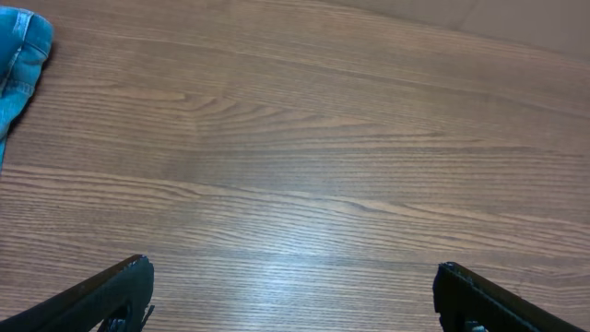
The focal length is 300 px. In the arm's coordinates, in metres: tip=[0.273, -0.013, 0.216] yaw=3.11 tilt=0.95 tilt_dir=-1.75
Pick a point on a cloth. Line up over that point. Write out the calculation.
Cloth: pixel (25, 29)
Going straight down, the gripper lands at: (244, 305)
Error right in the image ≈ -0.265 m
Error up in the image ≈ 0.267 m
Image right, in the arm's axes = (cos(yaw), sin(yaw)) = (cos(3.11), sin(3.11)) = (-1.000, 0.032)
Image up, in the arm's axes = (-sin(yaw), cos(yaw)) = (-0.032, -1.000)
Move = error right × image right + error up × image up = -0.265 × (-1.000, 0.032) + 0.267 × (-0.032, -1.000) = (0.256, -0.275) m
Target = tip + move = (0.273, -0.013) + (0.256, -0.275) = (0.529, -0.288) m
Distance to move = √(0.256² + (-0.275)²) = 0.376 m
Already lined up (within 0.02 m)? 0.376 ≥ 0.02, so no
